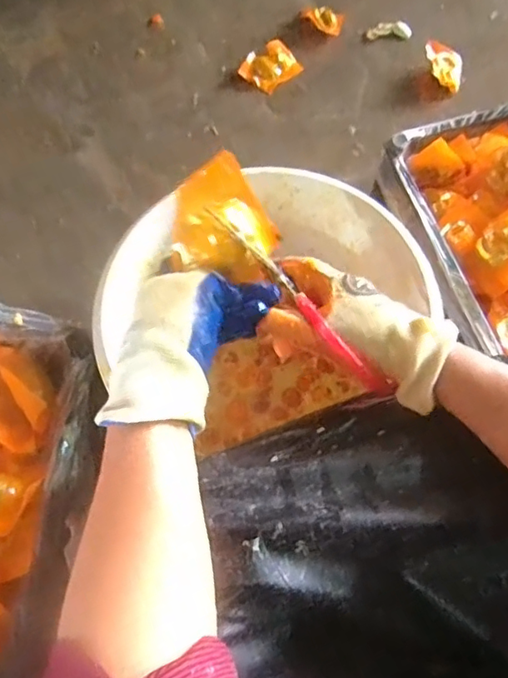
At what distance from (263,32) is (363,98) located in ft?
0.880

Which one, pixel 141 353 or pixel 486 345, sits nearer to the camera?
pixel 141 353

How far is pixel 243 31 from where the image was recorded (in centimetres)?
110.8

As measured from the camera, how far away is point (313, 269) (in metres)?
0.396

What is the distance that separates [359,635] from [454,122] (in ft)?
2.051

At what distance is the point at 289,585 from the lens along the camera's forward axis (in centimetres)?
32.0

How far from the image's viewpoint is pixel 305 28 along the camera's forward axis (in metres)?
1.086

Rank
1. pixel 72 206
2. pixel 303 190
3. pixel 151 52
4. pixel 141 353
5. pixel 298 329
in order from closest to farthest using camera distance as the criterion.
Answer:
pixel 141 353, pixel 298 329, pixel 303 190, pixel 72 206, pixel 151 52

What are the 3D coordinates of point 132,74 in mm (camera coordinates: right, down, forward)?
(-239, -522, 1066)

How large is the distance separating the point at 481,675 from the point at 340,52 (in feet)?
3.510

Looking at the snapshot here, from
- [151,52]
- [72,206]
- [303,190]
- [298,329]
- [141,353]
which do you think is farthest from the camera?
[151,52]

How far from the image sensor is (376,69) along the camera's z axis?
1.046 m

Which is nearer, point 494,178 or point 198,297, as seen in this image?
point 198,297

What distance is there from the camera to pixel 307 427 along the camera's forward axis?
1.227 ft

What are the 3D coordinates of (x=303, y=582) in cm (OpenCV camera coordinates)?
(3.0, 14.7, 32.6)

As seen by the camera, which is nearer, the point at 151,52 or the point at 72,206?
the point at 72,206

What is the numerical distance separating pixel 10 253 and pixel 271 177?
1.918 feet

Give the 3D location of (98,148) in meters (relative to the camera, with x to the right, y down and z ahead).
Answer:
(-0.292, -0.357, 1.013)

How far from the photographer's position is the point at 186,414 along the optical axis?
321 millimetres

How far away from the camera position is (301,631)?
1.157 ft

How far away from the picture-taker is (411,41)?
41.98 inches

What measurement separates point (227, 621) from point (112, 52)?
1114 mm

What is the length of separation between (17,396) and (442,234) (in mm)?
518
